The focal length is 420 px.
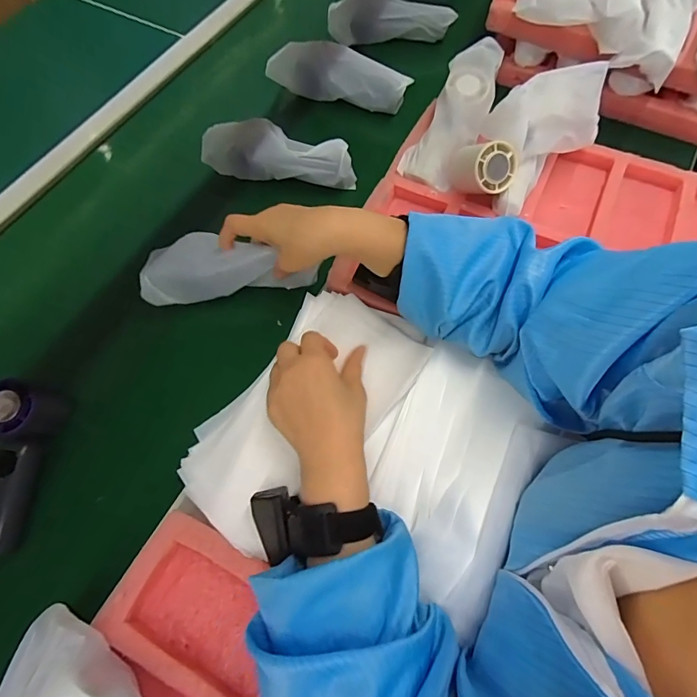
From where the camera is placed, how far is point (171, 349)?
0.510 m

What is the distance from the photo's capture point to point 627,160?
0.522m

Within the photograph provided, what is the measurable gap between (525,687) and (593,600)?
78mm

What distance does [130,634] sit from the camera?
325mm

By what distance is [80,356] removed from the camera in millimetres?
471

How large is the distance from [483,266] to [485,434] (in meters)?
0.152

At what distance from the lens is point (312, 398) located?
33.7cm

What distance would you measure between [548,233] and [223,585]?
0.490m

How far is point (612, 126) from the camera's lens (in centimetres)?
59.5

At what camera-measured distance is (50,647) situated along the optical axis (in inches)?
11.27

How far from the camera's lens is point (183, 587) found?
35.0 cm

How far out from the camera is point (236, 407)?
0.408m

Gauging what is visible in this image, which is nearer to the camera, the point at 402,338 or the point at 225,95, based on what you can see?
the point at 402,338

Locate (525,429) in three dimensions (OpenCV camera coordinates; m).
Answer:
(0.161, 0.073, 0.380)

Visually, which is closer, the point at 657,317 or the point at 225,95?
the point at 657,317

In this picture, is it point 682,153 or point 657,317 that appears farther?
point 682,153

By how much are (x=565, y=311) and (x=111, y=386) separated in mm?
459

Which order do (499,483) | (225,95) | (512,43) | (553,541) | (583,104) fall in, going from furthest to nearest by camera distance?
(225,95) → (512,43) → (583,104) → (499,483) → (553,541)

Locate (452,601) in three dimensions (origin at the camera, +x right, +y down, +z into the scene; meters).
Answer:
(0.081, 0.198, 0.328)

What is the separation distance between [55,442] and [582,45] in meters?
0.769

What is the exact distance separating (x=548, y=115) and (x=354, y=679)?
53.5 cm

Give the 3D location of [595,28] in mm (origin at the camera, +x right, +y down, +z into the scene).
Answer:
(299, -386, 506)

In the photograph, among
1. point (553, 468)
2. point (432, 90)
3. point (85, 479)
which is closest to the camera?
point (553, 468)
